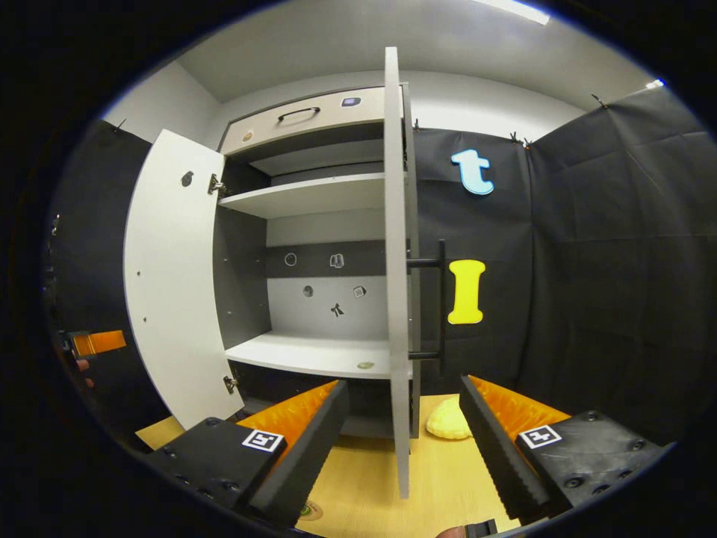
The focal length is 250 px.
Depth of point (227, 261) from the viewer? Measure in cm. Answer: 61.4
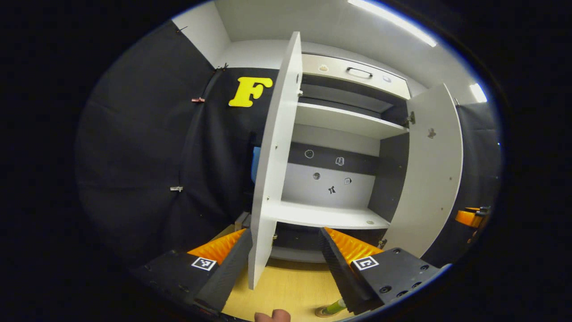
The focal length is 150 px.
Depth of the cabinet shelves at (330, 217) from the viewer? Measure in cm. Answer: 52.7
